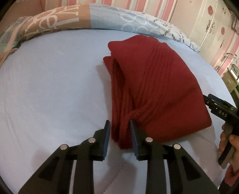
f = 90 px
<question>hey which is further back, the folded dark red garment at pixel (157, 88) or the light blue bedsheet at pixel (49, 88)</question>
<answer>light blue bedsheet</answer>
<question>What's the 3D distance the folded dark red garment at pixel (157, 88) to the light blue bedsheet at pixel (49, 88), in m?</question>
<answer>0.205</answer>
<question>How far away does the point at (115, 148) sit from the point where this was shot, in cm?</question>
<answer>12.1</answer>
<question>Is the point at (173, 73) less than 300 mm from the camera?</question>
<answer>yes</answer>
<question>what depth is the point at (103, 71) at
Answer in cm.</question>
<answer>22.2</answer>
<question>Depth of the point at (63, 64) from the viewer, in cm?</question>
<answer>21.7</answer>
